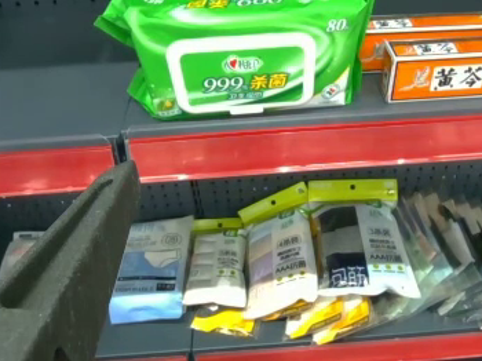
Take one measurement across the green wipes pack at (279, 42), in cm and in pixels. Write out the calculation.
Real size ≈ 17.5 cm
Edge pixels: (137, 57), (363, 34)
Size in the image = √((363 - 137)² + (57 - 34)²) = 227 px
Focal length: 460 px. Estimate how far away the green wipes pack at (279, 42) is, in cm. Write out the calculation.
Depth = focal length × real size / size in the image = 460 × 17.5 / 227 = 35.5 cm
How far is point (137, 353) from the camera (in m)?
0.698
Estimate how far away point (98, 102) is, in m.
0.438
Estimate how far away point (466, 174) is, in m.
0.848
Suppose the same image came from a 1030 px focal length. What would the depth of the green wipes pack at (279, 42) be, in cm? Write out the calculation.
Depth = focal length × real size / size in the image = 1030 × 17.5 / 227 = 79.4 cm
